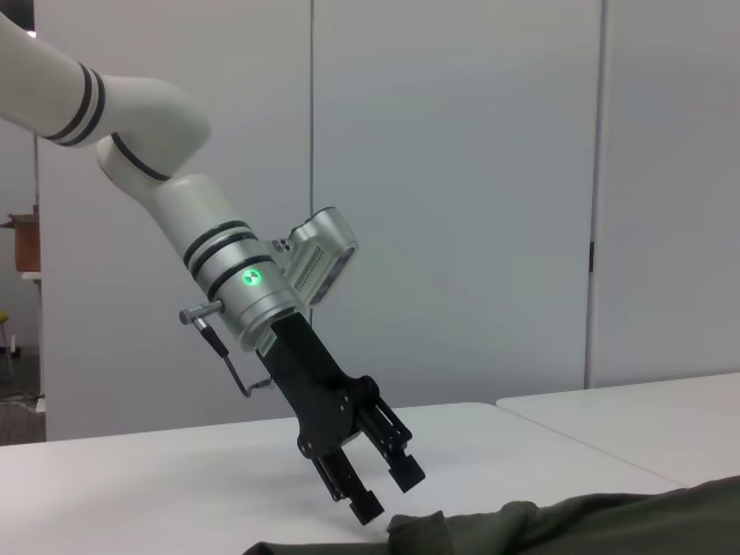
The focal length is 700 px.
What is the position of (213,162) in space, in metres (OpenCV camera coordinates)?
(-0.238, -0.173, 1.023)

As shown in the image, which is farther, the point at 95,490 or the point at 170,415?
the point at 170,415

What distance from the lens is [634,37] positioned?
99.9 cm

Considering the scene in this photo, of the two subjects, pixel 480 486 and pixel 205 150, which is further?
pixel 205 150

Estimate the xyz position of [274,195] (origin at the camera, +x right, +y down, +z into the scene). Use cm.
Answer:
(-15.0, -12.5, 103.1)

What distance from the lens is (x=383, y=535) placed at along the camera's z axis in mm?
516

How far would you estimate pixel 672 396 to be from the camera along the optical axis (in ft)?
3.239

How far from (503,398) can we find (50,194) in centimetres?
72.1

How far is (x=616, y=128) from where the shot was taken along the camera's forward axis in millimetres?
1008

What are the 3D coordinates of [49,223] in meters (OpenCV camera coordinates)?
(-0.473, -0.083, 1.023)

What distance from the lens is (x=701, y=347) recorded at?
43.25 inches

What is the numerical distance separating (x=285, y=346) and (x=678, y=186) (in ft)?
2.483

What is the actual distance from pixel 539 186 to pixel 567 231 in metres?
0.077

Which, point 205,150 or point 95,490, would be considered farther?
point 205,150

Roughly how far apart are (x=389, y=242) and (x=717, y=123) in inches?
20.45

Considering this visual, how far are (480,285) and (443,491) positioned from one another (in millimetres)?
462

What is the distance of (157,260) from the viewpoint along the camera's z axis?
3.393 feet

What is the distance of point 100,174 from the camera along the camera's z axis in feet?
3.343

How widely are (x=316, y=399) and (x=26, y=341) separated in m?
4.163

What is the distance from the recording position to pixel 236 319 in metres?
0.530

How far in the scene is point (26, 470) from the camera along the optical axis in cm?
64.3
